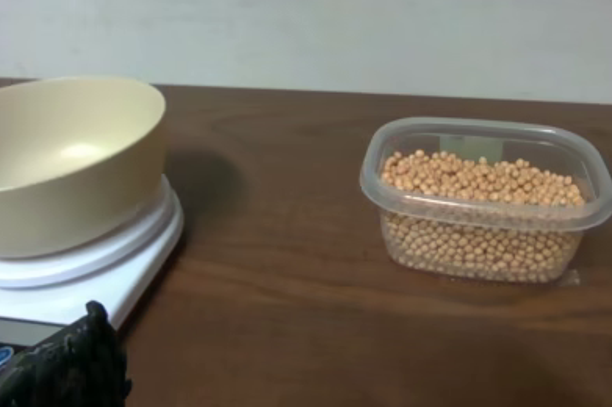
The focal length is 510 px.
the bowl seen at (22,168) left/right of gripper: left
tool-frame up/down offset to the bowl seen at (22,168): 9 cm down
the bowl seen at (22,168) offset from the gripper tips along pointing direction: 28 cm
